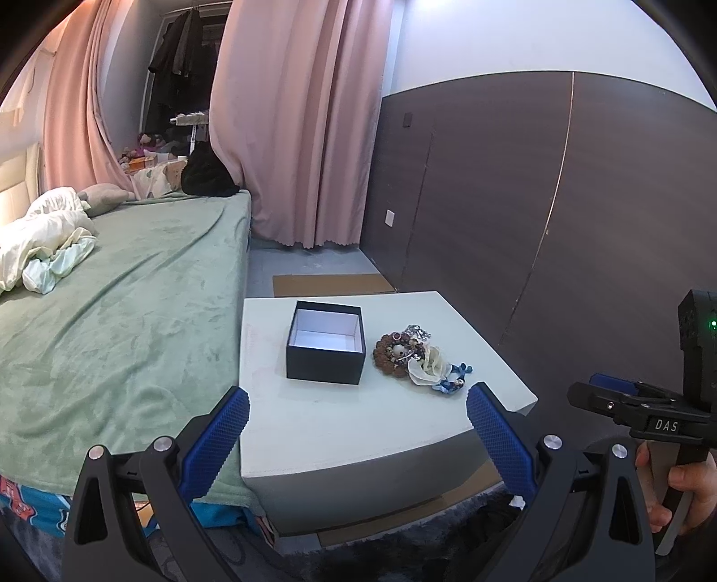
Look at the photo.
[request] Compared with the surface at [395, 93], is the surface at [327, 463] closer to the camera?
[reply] yes
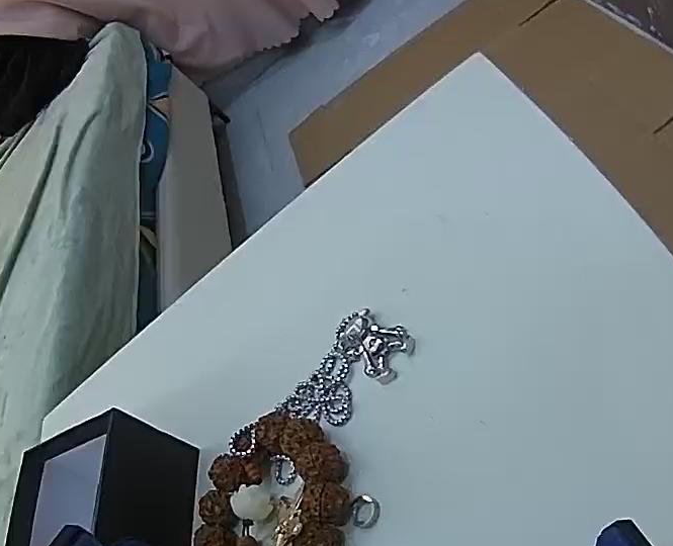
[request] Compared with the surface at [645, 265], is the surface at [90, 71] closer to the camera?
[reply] no
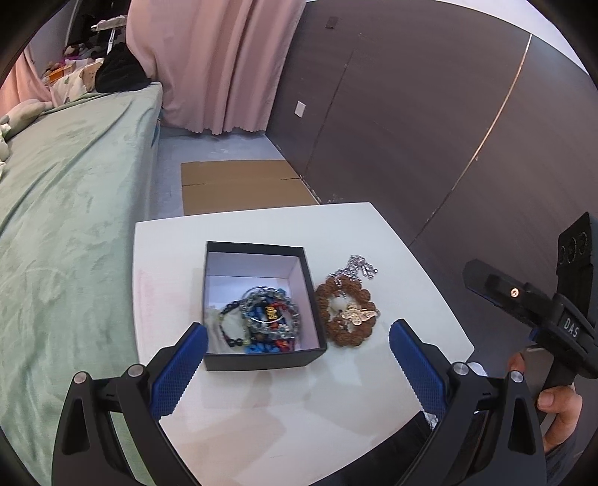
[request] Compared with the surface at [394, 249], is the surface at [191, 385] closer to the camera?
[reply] yes
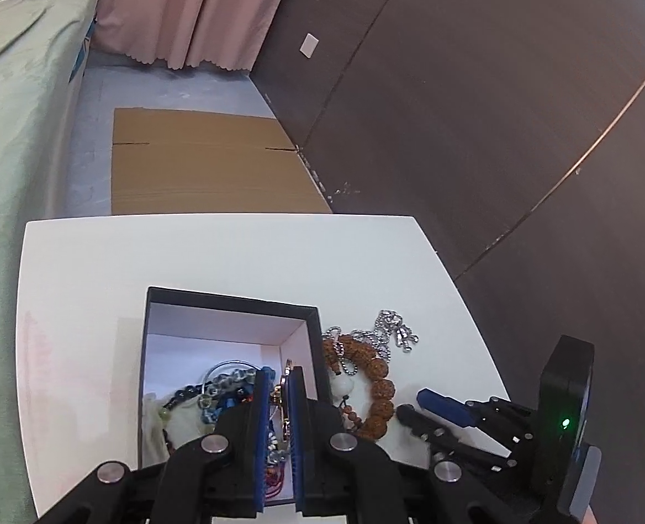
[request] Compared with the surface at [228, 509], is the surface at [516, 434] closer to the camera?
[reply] no
